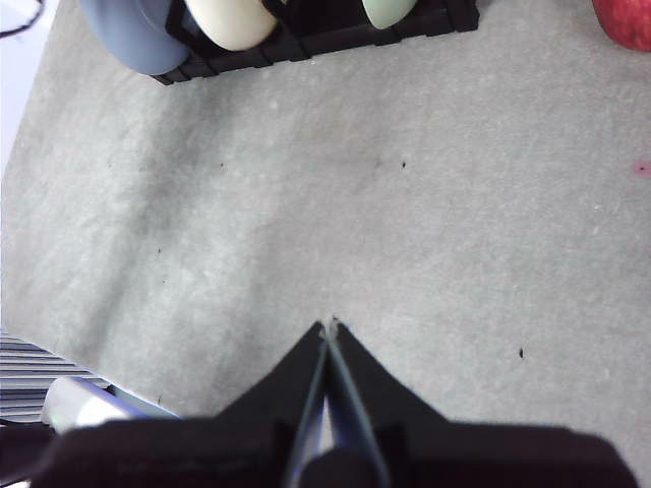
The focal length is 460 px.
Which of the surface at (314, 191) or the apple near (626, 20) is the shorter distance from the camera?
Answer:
The apple near (626, 20).
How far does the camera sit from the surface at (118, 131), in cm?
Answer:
62.9 cm.
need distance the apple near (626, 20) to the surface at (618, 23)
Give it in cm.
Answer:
0.6 cm.
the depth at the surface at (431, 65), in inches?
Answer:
14.8 in.
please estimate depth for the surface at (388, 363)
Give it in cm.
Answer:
34.0 cm.
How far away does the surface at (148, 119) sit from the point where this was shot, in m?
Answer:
0.594 m.
